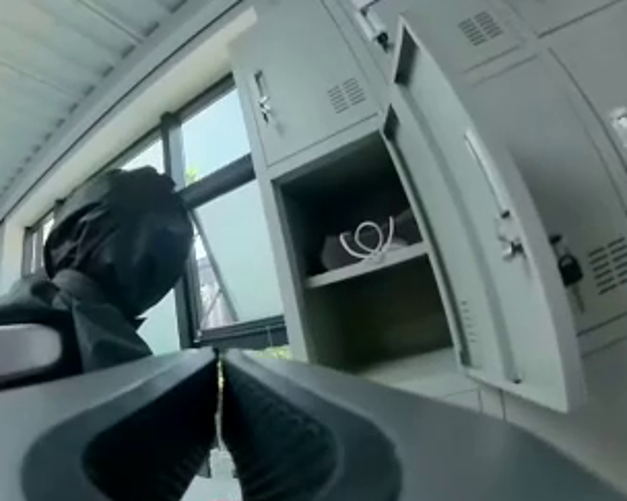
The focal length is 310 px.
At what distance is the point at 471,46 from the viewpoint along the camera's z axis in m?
0.493

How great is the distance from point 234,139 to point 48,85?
1.528 m

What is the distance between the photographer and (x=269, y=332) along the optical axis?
4.592ft

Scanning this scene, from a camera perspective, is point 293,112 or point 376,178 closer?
point 293,112

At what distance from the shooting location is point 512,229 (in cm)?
27.2

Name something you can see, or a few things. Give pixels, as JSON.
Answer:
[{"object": "white coiled cord", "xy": [376, 234]}]

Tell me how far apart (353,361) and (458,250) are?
47.5 cm

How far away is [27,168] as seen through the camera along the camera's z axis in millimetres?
2113

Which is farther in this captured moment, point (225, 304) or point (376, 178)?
point (225, 304)

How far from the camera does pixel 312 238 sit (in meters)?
0.772

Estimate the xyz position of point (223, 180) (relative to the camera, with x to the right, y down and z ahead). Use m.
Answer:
(-0.472, -0.372, 1.589)

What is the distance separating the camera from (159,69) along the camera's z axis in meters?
1.549

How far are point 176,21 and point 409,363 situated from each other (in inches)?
77.99

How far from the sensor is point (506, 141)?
46.4cm

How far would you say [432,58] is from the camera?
0.978 ft

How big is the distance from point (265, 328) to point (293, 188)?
2.908 ft

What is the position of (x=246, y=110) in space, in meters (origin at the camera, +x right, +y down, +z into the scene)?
(-0.148, -0.330, 0.675)

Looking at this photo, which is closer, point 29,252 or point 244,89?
point 244,89
